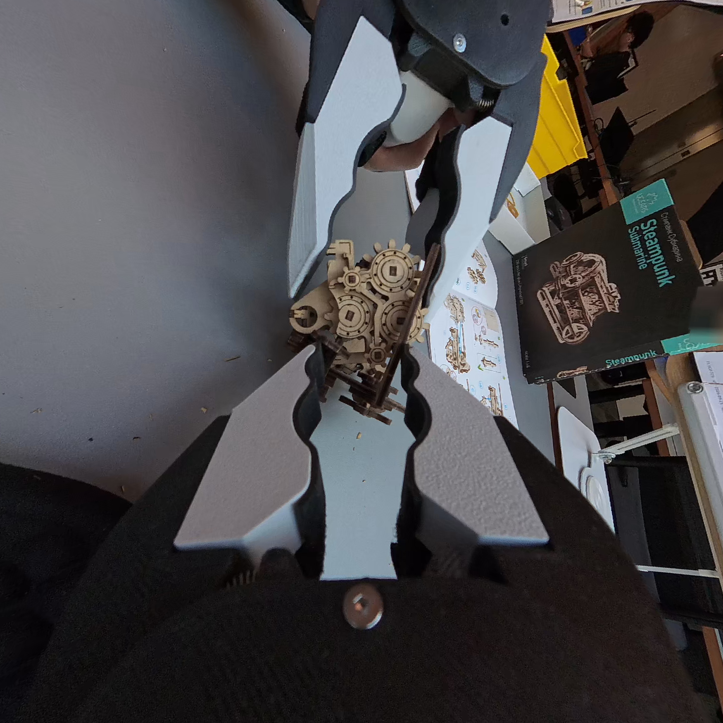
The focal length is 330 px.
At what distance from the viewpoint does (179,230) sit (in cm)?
16.9

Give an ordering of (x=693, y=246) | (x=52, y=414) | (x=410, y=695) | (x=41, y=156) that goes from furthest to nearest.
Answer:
(x=693, y=246)
(x=41, y=156)
(x=52, y=414)
(x=410, y=695)

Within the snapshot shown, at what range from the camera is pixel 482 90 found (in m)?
0.144

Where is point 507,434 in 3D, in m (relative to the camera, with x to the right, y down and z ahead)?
(0.038, 0.019, 0.085)

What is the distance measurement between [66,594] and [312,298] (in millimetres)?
128

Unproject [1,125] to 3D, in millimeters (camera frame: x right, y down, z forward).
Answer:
(-137, -89, 134)

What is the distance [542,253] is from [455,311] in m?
0.217

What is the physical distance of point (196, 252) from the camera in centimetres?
17.1

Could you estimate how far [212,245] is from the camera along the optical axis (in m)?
0.178

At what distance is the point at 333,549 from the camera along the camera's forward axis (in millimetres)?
175

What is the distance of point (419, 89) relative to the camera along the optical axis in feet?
0.506

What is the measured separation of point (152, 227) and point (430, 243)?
0.429ft

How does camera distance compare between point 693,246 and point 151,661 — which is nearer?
point 151,661

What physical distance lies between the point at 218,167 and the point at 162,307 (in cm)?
9.5

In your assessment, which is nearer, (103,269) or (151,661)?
(151,661)

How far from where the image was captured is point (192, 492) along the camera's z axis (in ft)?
0.235

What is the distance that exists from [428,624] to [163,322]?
0.154 meters

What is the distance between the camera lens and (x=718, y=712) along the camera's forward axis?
111.48 inches

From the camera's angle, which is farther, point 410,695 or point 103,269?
point 103,269

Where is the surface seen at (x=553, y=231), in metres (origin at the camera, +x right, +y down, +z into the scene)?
(0.355, -0.237, 0.615)

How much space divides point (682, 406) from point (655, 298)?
0.403 ft

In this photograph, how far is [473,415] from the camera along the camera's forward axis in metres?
0.093

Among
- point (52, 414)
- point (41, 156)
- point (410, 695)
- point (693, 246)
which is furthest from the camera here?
point (693, 246)
